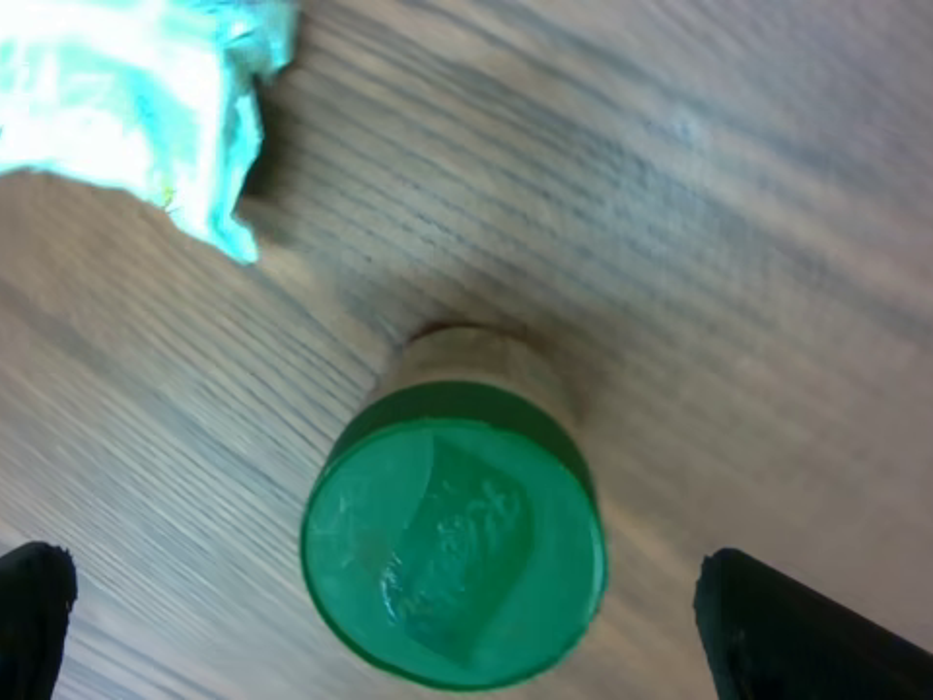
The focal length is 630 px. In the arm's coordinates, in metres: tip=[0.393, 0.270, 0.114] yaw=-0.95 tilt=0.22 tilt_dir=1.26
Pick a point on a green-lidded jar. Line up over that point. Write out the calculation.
Green-lidded jar: pixel (455, 560)
Going straight down, the gripper lands at: (419, 476)
Error right in the image ≈ 0.008 m
Error up in the image ≈ -0.018 m
Image right, in the arm's axes = (cos(yaw), sin(yaw)) = (cos(-0.95), sin(-0.95)) = (0.582, -0.813)
Image up, in the arm's axes = (-sin(yaw), cos(yaw)) = (0.813, 0.582)
Move = error right × image right + error up × image up = 0.008 × (0.582, -0.813) + (-0.018) × (0.813, 0.582) = (-0.010, -0.017) m
Target = tip + move = (0.393, 0.270) + (-0.010, -0.017) = (0.383, 0.253) m
Distance to move = √((-0.010)² + (-0.017)²) = 0.01972 m
Lined up already (within 0.02 m)? 0.01972 < 0.02, so yes
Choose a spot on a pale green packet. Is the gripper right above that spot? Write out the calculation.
Pale green packet: pixel (102, 86)
Going straight down, the gripper lands at: (419, 476)
Error right in the image ≈ -0.095 m
Error up in the image ≈ 0.084 m
Image right, in the arm's axes = (cos(yaw), sin(yaw)) = (cos(-0.95), sin(-0.95)) = (0.582, -0.813)
Image up, in the arm's axes = (-sin(yaw), cos(yaw)) = (0.813, 0.582)
Move = error right × image right + error up × image up = -0.095 × (0.582, -0.813) + 0.084 × (0.813, 0.582) = (0.013, 0.126) m
Target = tip + move = (0.393, 0.270) + (0.013, 0.126) = (0.406, 0.396) m
Distance to move = √(0.013² + 0.126²) = 0.127 m
Lined up (within 0.02 m)? 0.127 ≥ 0.02, so no
